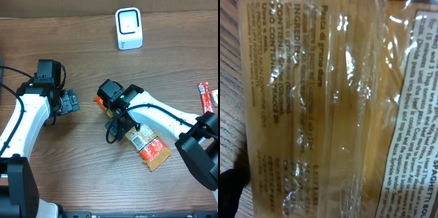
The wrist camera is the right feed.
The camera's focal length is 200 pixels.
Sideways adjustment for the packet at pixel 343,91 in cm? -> 0.3 cm right.
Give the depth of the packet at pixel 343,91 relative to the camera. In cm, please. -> 6.2 cm.
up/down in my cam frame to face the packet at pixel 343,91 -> Up.
